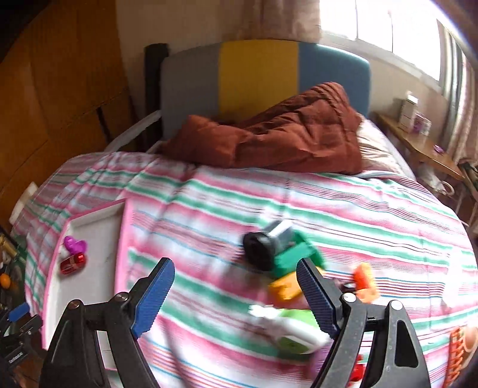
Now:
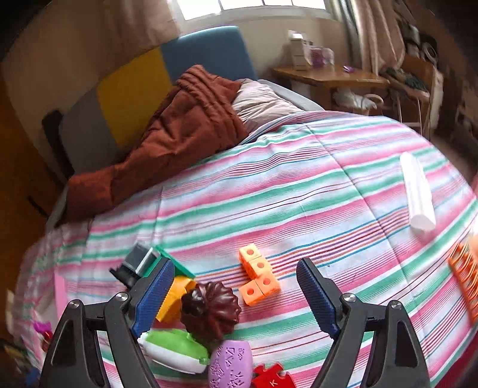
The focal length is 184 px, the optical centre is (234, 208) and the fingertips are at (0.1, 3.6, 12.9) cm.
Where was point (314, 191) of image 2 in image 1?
[402, 244]
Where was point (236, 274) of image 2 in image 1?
[347, 280]
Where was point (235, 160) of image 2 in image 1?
[355, 189]
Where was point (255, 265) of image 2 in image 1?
[369, 279]
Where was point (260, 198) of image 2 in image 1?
[369, 230]
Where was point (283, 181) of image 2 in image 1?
[386, 226]
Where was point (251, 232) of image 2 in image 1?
[360, 253]
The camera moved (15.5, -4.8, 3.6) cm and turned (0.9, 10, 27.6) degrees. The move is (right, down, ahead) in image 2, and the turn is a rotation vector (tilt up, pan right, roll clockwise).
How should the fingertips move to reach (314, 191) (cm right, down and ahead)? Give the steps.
Match in image 1: (402, 244)
Lens distortion: too large to triangulate
Depth by eye ≈ 25.1 cm
Right of the camera ≈ 11.7 cm
Down from the camera ≈ -2.5 cm
From the fingertips = (right, down, depth) − fingertips = (11.7, -2.5, 25.1) − (0.1, 3.6, 12.9) = (11.6, -6.1, 12.2) cm
Is that point where the fingertips would close? no
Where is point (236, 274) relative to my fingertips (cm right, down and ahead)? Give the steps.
Match in image 1: (347, 280)
Lens distortion: too large to triangulate
Depth by eye ≈ 20.8 cm
Right of the camera ≈ 0.2 cm
Down from the camera ≈ 7.9 cm
From the fingertips = (right, down, depth) − fingertips = (0.2, 7.9, 20.8) − (0.1, 3.6, 12.9) = (0.1, 4.3, 7.9) cm
Is that point where the fingertips would close? no
